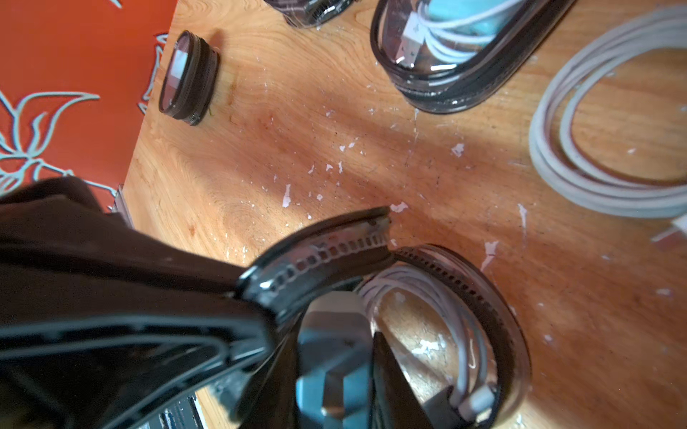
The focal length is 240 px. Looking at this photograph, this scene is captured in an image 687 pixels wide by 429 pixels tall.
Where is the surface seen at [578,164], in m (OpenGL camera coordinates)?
(0.103, 0.018, -0.102)

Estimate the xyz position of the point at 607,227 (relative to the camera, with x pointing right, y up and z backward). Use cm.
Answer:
(11.0, -0.7, -9.7)

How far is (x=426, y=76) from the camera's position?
11.6 centimetres

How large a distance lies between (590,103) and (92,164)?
2.448 ft

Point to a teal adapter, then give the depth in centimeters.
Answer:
(334,334), 8.1 centimeters

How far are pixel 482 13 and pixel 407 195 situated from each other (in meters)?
0.087

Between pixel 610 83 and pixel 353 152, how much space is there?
12.8cm

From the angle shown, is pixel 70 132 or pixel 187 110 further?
pixel 70 132

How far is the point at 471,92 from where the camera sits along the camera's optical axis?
0.392ft

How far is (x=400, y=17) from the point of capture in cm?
13.2

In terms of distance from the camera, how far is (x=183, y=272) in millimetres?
67

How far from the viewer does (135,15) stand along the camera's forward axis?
17.94 inches

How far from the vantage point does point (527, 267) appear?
0.110 meters

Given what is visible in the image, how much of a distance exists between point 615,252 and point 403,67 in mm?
117

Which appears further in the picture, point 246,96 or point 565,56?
point 246,96

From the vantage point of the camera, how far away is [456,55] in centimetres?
11.7

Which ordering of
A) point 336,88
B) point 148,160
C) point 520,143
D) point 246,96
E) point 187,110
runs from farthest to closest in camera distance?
point 148,160, point 187,110, point 246,96, point 336,88, point 520,143

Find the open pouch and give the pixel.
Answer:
(502, 315)

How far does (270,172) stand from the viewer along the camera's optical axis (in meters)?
0.230
